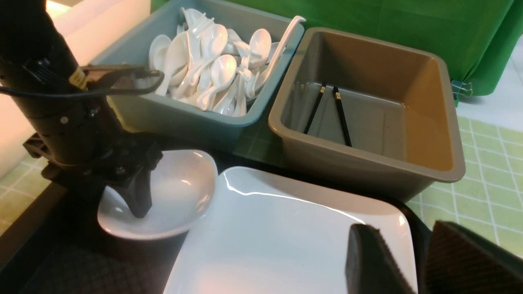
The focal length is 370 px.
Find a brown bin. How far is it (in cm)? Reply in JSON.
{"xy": [432, 98], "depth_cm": 55.8}
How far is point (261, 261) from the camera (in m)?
0.400
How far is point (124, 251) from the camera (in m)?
0.389
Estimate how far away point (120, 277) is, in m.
0.369
